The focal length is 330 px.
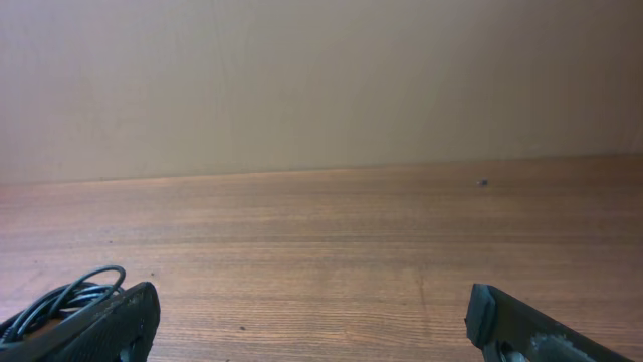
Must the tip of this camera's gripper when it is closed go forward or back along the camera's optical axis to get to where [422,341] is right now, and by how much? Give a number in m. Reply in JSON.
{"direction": "forward", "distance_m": 0.189}

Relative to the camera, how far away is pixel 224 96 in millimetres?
595

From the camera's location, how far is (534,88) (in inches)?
21.54

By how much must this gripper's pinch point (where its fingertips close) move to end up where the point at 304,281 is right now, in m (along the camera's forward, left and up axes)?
(0.270, 0.015, -0.078)

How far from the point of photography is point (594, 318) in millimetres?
289

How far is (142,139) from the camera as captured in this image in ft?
2.121

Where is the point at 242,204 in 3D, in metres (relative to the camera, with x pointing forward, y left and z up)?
(0.538, 0.125, -0.041)

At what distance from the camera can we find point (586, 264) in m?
0.347

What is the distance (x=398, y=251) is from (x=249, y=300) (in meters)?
0.182

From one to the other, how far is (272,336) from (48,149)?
67.3 cm

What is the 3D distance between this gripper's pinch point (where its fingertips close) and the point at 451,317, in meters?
0.260

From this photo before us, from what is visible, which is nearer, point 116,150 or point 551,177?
point 551,177

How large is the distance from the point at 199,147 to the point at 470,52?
0.519 m

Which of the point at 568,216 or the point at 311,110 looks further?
the point at 311,110

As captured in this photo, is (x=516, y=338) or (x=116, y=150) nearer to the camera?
(x=516, y=338)

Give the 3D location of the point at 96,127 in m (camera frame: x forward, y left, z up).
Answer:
(0.643, 0.441, 0.105)

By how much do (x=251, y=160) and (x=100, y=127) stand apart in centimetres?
30.7

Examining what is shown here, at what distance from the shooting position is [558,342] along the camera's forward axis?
0.208 ft

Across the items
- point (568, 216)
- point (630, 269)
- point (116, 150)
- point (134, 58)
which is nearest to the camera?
point (630, 269)

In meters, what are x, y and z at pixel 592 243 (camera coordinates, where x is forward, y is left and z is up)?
(0.375, -0.319, -0.074)

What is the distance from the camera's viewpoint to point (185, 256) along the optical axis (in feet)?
1.392

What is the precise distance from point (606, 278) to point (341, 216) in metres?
0.304

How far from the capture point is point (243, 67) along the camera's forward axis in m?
0.570

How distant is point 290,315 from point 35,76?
66.4 centimetres

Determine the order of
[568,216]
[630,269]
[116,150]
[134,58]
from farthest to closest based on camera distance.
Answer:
[116,150] → [134,58] → [568,216] → [630,269]

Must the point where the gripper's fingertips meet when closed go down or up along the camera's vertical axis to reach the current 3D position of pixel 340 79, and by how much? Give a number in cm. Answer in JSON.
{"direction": "up", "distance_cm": 20.9}

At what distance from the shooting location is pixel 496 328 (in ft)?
0.271
